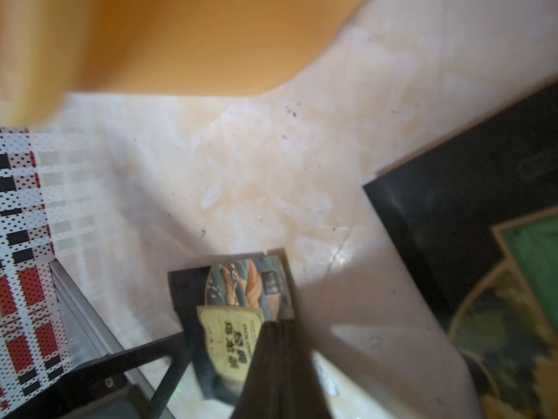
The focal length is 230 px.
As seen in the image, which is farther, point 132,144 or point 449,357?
point 132,144

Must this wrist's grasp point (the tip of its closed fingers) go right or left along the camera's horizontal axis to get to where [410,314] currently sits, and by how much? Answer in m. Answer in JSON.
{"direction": "right", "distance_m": 0.043}

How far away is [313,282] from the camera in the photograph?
0.094 m

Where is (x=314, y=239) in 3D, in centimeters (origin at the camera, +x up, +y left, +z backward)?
(-1.0, -1.3, -8.9)

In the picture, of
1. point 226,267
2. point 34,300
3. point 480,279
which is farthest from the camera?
point 34,300

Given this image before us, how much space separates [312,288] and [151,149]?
0.119 metres

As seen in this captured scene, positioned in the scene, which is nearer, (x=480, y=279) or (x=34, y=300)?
(x=480, y=279)

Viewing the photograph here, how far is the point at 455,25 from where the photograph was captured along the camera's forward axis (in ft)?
0.180

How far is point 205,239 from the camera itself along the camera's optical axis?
5.02 inches

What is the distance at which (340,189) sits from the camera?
0.259ft

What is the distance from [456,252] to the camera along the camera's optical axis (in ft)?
0.205

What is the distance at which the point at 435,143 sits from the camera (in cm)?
6.2

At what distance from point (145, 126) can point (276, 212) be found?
0.101 m

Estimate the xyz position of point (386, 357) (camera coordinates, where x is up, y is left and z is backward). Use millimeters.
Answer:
(-48, -37, -83)

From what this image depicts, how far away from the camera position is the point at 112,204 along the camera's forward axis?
19.0 cm

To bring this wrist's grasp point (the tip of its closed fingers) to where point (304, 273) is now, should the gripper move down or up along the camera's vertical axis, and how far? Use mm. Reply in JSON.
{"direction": "up", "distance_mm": 26}

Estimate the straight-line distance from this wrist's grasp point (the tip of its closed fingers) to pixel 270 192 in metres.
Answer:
0.056

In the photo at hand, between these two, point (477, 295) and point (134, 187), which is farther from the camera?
point (134, 187)

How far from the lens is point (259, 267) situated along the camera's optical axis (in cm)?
11.4

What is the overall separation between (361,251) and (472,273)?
29 mm

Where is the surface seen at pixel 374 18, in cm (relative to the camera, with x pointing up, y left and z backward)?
(4.8, -2.6, -6.3)

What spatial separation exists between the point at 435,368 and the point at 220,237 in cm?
9.7

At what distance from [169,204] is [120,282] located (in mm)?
131

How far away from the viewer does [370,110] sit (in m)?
0.069

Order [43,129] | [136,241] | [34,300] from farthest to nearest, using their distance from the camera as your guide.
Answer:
[34,300] → [43,129] → [136,241]

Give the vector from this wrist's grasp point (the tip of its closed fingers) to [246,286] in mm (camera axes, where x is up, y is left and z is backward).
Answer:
(11, 17, -32)

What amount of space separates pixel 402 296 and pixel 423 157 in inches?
1.60
